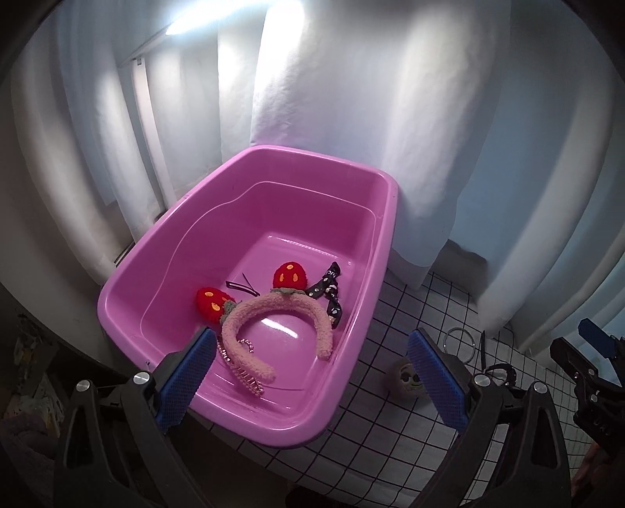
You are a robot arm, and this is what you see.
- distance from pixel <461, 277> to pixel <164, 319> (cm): 53
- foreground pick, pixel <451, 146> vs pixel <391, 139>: pixel <451, 146>
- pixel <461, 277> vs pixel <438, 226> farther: pixel <461, 277>
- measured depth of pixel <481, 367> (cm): 32
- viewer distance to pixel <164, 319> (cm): 27
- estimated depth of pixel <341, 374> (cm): 15
